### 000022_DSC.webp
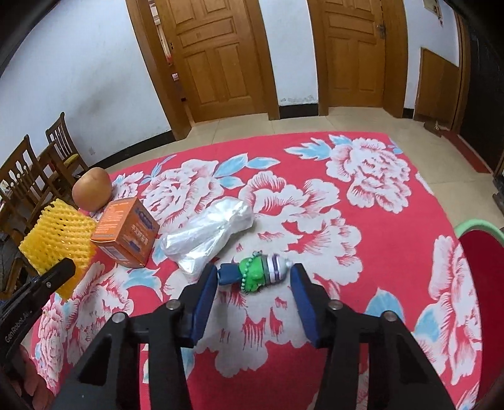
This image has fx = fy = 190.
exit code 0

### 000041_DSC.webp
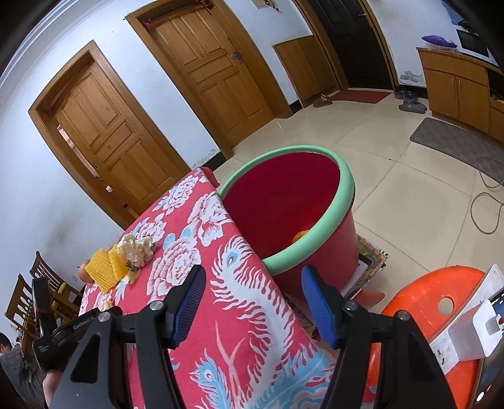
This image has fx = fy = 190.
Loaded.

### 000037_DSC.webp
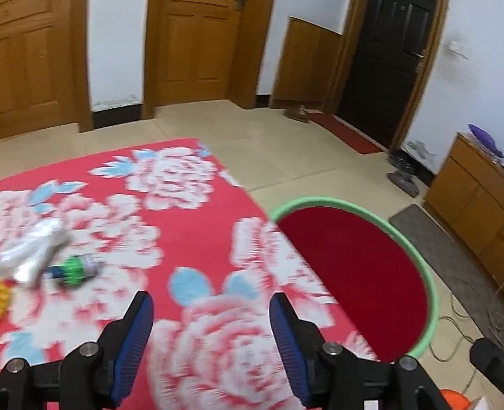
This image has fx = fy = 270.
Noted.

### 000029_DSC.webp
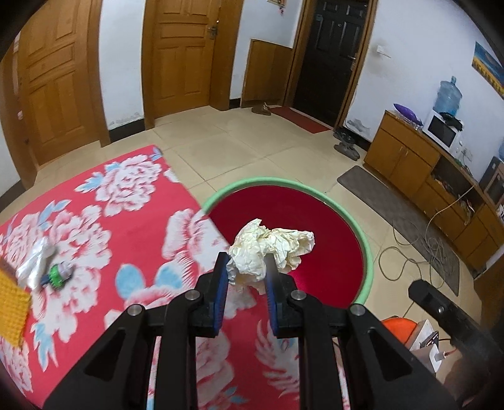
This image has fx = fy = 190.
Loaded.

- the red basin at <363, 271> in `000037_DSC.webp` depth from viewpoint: 37.7 cm.
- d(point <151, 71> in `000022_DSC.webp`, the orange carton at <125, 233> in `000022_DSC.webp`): 171.2 cm.
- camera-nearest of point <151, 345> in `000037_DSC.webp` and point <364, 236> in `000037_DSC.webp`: Point <151, 345> in `000037_DSC.webp`.
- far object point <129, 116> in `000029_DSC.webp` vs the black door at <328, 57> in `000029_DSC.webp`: The black door at <328, 57> in `000029_DSC.webp`.
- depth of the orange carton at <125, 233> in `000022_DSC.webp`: 13.5 cm.
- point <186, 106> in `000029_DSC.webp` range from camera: 188.2 cm.
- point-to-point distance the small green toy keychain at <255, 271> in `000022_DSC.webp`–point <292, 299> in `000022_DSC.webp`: 3.3 cm.
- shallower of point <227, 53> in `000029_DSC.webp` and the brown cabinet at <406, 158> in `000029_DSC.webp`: The brown cabinet at <406, 158> in `000029_DSC.webp`.
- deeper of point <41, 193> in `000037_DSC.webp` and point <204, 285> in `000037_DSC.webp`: Point <41, 193> in `000037_DSC.webp`.
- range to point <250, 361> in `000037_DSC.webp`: 16.5 cm.
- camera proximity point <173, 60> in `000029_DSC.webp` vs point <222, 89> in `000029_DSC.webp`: Point <173, 60> in `000029_DSC.webp`.
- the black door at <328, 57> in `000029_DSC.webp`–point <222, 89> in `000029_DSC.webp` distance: 141.5 cm.
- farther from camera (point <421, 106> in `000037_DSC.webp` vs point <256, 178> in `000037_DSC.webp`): Point <421, 106> in `000037_DSC.webp`.
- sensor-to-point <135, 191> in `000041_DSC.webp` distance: 192.3 cm.
